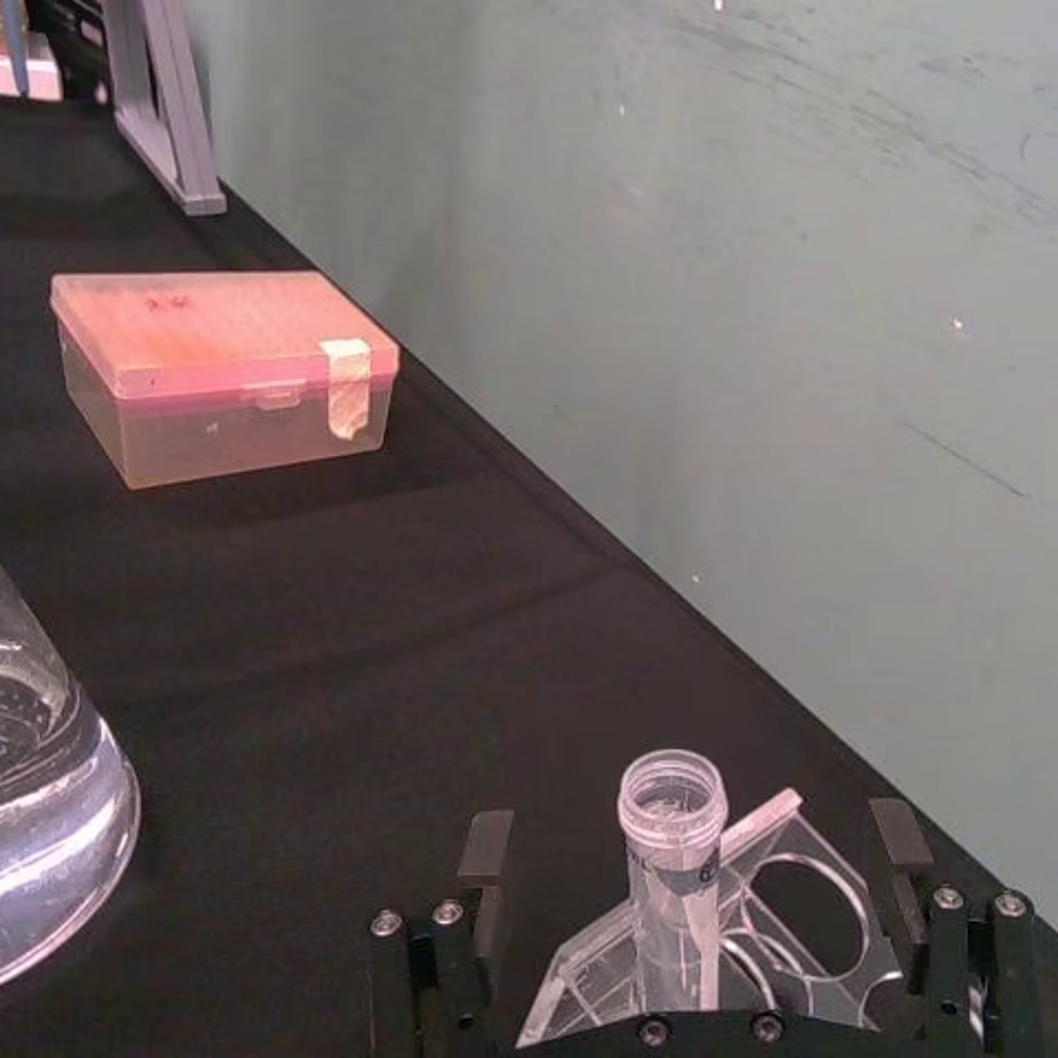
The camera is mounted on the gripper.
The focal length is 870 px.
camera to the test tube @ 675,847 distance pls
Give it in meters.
Estimated at 0.142 meters.

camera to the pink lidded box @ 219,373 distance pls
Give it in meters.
Estimated at 0.338 meters.

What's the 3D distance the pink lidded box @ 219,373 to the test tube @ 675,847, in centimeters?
I get 28.5 centimeters.

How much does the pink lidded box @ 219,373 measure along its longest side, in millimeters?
close to 137 millimeters

